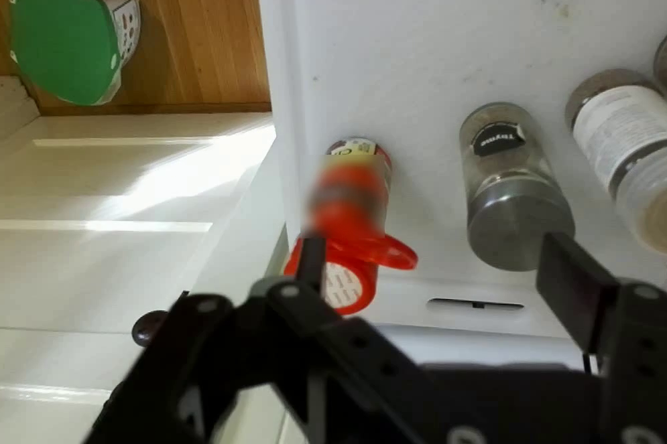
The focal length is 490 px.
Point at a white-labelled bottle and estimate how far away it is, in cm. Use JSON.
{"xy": [653, 136], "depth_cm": 20.1}
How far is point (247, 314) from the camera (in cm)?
11.9
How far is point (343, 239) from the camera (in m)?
0.223
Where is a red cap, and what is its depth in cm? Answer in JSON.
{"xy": [359, 283], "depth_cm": 22.7}
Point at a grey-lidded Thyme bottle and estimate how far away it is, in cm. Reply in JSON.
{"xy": [505, 163], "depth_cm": 22.2}
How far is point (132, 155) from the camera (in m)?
1.222
